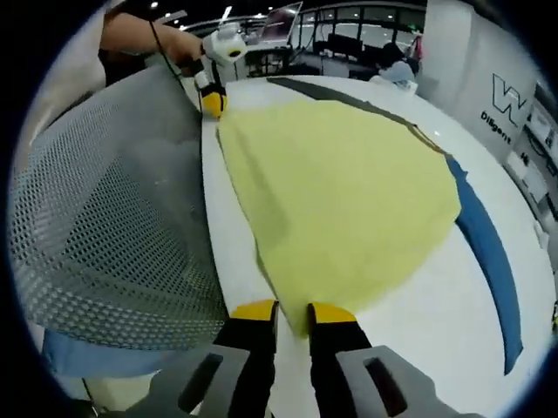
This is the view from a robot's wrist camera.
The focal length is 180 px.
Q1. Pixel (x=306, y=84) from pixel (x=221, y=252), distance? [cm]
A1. around 55.0 cm

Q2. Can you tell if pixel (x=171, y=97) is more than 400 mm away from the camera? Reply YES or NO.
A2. NO

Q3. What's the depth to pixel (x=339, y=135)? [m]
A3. around 0.259 m

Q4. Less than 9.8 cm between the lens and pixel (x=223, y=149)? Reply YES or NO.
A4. NO

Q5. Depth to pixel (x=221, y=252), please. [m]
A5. around 0.143 m

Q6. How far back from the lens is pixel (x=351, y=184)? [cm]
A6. around 19.5 cm

